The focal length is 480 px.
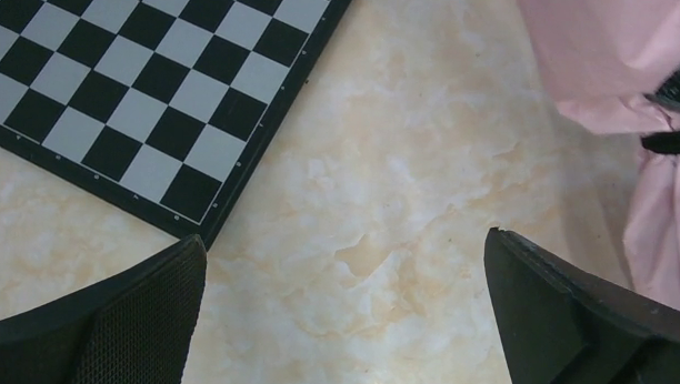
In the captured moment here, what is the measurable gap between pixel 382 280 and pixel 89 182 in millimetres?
233

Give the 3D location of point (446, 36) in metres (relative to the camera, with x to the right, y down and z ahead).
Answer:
(0.094, -0.137, 0.417)

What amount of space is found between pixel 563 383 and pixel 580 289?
1.9 cm

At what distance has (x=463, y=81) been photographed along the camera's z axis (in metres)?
0.405

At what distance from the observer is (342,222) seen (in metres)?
0.376

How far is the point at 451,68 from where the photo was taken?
409mm

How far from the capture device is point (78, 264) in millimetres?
369

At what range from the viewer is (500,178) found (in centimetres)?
38.3

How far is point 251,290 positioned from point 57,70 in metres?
0.237

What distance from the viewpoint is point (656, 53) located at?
0.223m

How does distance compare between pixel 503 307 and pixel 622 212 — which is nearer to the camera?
pixel 503 307

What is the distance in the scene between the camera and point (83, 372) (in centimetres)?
8.0

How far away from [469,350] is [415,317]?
0.045m

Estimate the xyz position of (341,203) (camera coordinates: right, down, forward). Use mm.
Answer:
(2, 9, 380)

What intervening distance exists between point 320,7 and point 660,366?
386mm

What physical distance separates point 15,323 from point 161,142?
30.7 cm

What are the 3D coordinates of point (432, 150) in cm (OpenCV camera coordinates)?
(7.6, -3.4, 39.0)

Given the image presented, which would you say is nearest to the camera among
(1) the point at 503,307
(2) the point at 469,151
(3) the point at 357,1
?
(1) the point at 503,307

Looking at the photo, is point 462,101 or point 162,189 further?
point 462,101

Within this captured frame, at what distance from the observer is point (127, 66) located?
0.388m

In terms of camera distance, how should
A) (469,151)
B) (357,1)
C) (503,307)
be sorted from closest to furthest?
1. (503,307)
2. (469,151)
3. (357,1)

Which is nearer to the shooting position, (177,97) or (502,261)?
(502,261)

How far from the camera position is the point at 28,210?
380mm
